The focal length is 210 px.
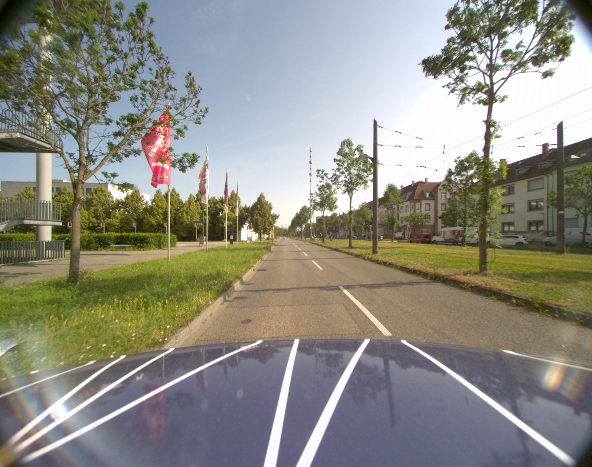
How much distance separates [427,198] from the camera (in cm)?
6056

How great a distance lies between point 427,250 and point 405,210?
52257mm

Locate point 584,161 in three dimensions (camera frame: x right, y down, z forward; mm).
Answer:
(36616, -9498, 26456)

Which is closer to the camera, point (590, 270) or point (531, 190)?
point (590, 270)

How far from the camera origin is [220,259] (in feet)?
34.9

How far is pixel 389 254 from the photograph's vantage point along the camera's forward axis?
14.6 metres

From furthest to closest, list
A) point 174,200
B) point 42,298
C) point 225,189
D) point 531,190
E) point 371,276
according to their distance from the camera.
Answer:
point 174,200 > point 531,190 > point 225,189 > point 371,276 > point 42,298

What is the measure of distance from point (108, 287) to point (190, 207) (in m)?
42.2

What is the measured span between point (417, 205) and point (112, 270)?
67.7 meters

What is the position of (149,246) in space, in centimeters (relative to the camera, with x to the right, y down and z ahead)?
(-1335, 93, 1878)

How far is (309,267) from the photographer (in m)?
10.7

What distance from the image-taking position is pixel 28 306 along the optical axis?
4.21m

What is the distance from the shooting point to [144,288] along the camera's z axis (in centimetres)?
584

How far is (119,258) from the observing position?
13.7 metres

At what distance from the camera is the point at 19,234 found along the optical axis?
2145 centimetres

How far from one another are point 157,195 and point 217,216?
43.7 ft

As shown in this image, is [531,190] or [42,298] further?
[531,190]

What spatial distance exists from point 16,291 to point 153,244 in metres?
15.9

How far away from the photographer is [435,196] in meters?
60.7

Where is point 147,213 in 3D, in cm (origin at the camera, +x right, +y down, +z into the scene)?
(-3218, -487, 4460)

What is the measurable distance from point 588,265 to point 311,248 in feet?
64.1

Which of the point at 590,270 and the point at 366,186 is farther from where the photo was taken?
the point at 366,186

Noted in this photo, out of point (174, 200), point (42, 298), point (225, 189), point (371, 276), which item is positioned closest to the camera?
point (42, 298)
